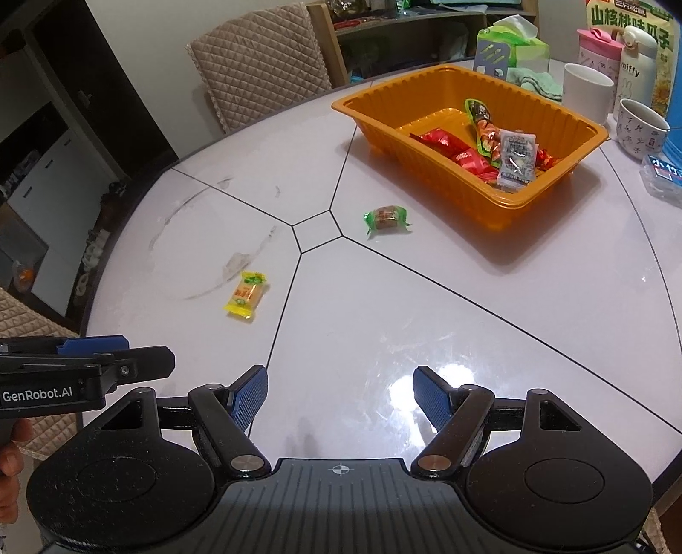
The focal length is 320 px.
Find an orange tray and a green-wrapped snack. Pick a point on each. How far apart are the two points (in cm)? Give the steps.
Orange tray: pixel (417, 102), depth ≈ 38.5 cm
Green-wrapped snack: pixel (389, 216), depth ≈ 29.1 cm
Offset across the image ≈ 21.0 cm
Depth offset = 38.5 − 29.1 = 9.4 cm
Total distance = √(offset across the image² + depth offset²) = √(21.0² + 9.4²) = 23.0 cm
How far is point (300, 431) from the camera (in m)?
0.223
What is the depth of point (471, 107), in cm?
32.7
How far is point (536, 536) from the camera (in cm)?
3.2
